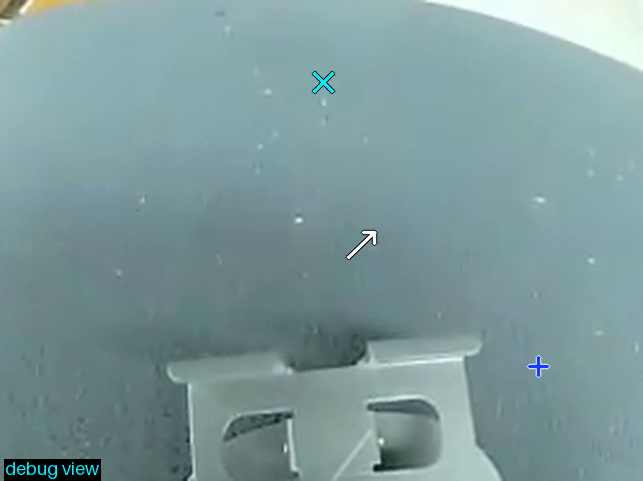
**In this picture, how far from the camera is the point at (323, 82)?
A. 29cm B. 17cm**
B. 17cm

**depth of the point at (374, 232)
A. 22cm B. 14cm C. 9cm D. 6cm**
B. 14cm

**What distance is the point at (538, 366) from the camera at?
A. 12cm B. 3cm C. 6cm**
A. 12cm

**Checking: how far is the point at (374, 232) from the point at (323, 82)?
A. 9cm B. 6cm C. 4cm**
B. 6cm

